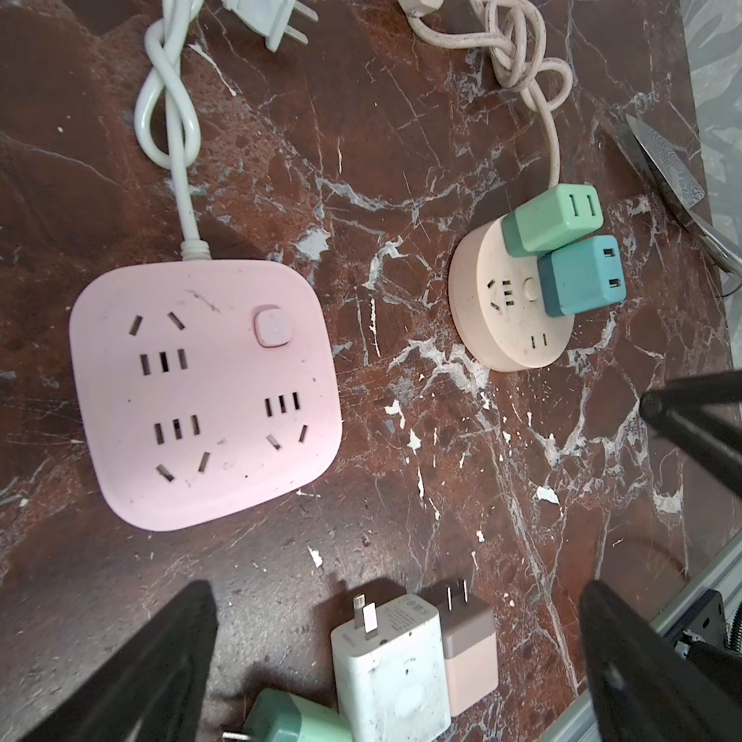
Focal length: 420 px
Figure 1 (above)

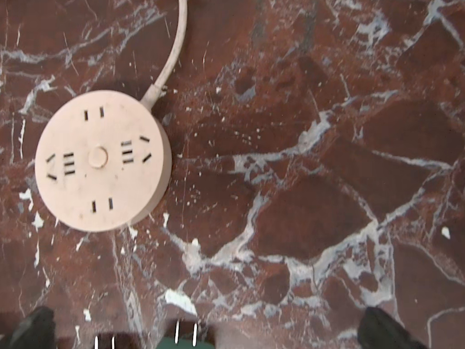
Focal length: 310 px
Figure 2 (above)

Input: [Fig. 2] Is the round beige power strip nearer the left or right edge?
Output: left
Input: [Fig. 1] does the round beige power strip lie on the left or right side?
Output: right
